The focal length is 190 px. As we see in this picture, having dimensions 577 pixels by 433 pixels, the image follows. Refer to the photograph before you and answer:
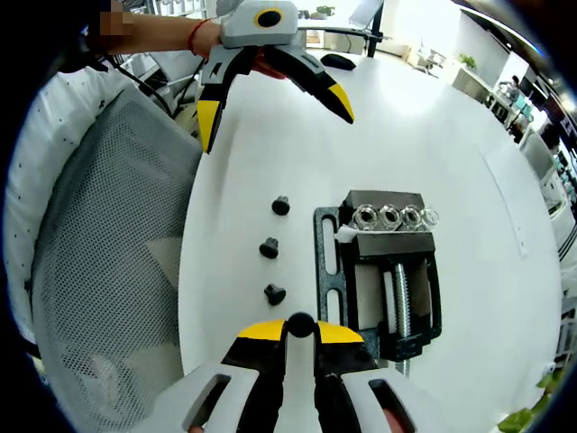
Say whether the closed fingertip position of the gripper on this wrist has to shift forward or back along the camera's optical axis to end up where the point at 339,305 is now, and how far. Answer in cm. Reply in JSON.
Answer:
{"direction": "forward", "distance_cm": 4.0}

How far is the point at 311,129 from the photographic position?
0.827 ft

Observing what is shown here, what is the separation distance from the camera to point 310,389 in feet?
0.45

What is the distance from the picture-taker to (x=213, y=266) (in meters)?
0.18

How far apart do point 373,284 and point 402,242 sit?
0.04m

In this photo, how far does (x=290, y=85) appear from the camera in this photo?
0.31 meters

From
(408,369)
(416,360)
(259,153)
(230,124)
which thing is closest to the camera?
(408,369)

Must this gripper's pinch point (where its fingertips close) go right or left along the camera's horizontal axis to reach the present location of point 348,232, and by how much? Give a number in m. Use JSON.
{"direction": "right", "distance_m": 0.037}

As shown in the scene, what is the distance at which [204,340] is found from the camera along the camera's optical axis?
152mm

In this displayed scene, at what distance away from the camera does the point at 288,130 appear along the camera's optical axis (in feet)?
0.82

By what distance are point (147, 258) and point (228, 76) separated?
0.21 metres

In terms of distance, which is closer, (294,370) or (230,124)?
(294,370)

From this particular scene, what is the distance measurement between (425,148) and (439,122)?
0.15 m

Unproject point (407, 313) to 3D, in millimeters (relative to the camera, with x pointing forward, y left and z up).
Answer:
(128, -91, -68)

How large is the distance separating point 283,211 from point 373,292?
0.12 meters

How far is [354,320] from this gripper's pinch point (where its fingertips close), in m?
0.05

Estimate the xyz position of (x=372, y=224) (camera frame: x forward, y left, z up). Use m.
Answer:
(0.144, -0.060, 0.005)

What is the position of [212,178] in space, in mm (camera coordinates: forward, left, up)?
(220, 107, 67)

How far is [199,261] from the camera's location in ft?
0.60

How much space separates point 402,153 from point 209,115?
0.26 metres

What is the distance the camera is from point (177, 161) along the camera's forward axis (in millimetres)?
218

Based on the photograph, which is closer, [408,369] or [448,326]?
[408,369]

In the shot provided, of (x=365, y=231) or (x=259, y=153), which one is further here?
(x=259, y=153)

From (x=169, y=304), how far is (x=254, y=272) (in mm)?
118

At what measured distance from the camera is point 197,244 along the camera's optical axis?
18.9cm

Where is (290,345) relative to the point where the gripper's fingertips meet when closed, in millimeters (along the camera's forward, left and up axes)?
(29, 10, -43)

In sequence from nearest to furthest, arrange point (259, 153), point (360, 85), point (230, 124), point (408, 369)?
point (408, 369) < point (259, 153) < point (230, 124) < point (360, 85)
